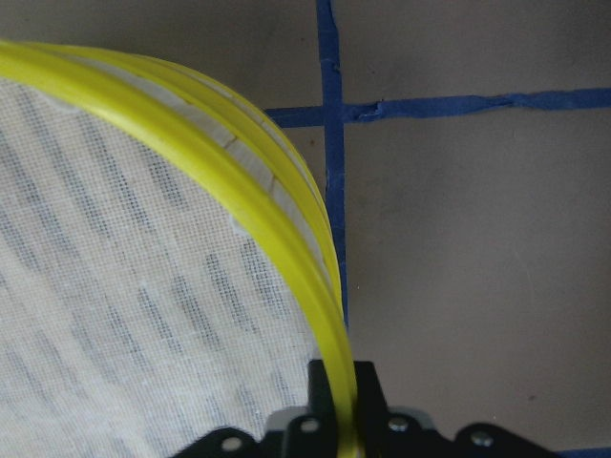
Q1. depth from camera for the surface at [177, 350]
A rough figure will do. Tell me briefly.
A1. 6 in from the camera.

Q2. depth from camera for the surface at [78, 139]
A rough figure will do. Tell me briefly.
A2. 5 in from the camera.

Q3. depth from camera for the surface at [10, 258]
A rough figure will do. Tell me briefly.
A3. 6 in from the camera.

Q4. depth from camera for the surface at [301, 83]
A rough figure will do. Tell me briefly.
A4. 9 in from the camera.

Q5. depth from camera for the surface at [500, 215]
A rough figure will do. Tell me briefly.
A5. 10 in from the camera.

Q6. depth from camera for the surface at [492, 413]
A rough figure will do. Tell me briefly.
A6. 11 in from the camera.

Q7. Let me know the depth of the surface at [486, 274]. A rough figure will do. Tell me briefly.
A7. Somewhere near 10 in.

